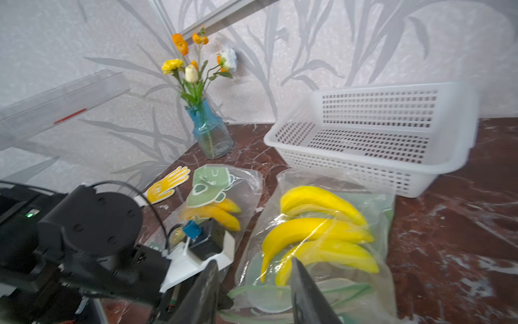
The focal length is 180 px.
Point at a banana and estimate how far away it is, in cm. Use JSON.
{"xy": [304, 195], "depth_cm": 34.0}
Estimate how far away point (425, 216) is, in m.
0.30
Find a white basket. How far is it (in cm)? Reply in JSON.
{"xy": [398, 134], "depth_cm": 44.4}
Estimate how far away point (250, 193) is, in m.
0.45
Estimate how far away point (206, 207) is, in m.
0.43
